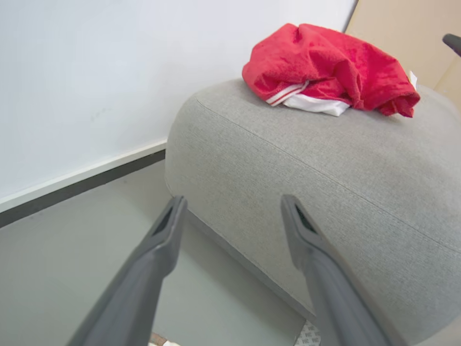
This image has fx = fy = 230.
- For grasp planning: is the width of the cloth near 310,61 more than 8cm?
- Yes
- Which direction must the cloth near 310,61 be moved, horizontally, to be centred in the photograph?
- Left
